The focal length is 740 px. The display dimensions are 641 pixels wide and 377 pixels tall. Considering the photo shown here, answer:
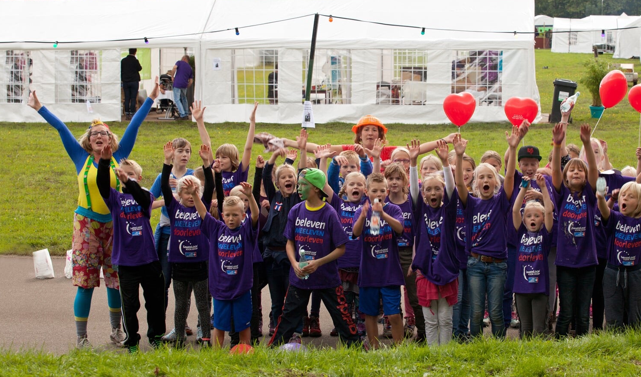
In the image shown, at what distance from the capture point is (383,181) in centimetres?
582

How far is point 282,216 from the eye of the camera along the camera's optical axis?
20.9 feet

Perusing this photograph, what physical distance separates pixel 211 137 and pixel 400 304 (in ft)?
37.1

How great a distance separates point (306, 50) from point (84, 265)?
1336 cm

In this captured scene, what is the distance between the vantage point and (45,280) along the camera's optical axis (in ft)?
27.5

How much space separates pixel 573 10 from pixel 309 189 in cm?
7514

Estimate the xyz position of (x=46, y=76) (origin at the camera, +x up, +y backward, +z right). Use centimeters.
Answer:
(296, -1960, -723)

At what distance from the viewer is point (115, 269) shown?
20.5 feet

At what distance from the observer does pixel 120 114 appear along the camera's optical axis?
19.6 meters

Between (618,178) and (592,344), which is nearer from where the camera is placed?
(592,344)

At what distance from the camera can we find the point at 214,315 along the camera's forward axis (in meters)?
5.95

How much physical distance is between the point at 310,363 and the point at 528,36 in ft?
50.0

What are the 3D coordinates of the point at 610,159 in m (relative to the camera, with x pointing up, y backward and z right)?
(0.57, -14.14, 5.62)

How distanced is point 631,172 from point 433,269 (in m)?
2.77

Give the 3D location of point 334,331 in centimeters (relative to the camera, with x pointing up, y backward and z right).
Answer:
(-130, -678, 13)

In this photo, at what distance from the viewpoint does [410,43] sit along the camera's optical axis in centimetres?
1848

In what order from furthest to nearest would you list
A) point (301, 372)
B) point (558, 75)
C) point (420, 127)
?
point (558, 75) > point (420, 127) > point (301, 372)

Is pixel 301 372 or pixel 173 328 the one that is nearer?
pixel 301 372

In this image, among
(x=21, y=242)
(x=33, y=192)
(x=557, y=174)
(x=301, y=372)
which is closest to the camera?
(x=301, y=372)

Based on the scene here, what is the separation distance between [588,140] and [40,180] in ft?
32.4

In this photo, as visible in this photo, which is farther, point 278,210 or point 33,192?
point 33,192

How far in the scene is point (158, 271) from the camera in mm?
6152

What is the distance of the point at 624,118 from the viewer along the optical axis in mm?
19985
